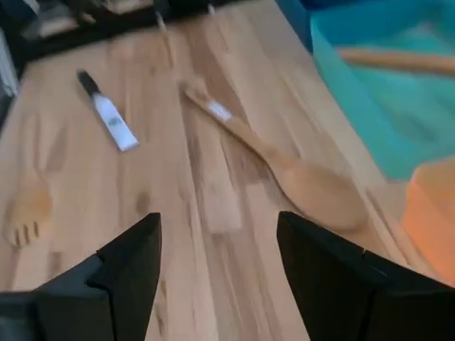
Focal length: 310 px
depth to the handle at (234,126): 40.5 cm
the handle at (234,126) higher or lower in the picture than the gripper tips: Higher
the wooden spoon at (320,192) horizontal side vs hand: Right
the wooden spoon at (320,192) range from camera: 32.1 cm
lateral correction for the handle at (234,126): Right by 4.0 cm
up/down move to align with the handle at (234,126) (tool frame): Down by 3.1 cm
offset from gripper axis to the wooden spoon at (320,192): Right by 12.0 cm and down by 7.8 cm
